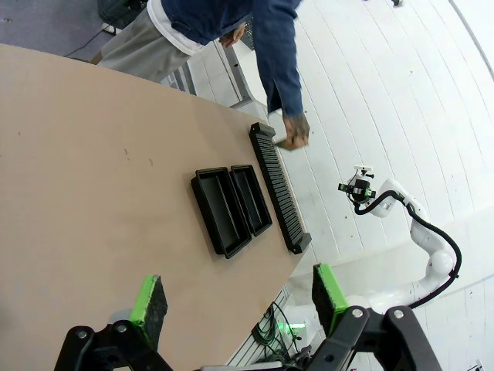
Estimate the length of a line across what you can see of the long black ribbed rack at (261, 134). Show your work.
Real size: about 48.0 cm
Edges: (258, 123), (302, 251)
Apparent size = sqrt((302 - 258)^2 + (251 - 123)^2) = 135 px
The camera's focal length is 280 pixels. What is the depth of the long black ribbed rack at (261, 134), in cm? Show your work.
Distance from the camera = focal length * real size / apparent size = 280 * 48.0 / 135 = 99.6 cm
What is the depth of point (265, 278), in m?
0.727
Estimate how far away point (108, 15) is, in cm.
166.0
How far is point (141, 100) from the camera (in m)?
0.500
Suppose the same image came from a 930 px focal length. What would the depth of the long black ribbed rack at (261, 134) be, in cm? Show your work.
Distance from the camera = focal length * real size / apparent size = 930 * 48.0 / 135 = 330.7 cm
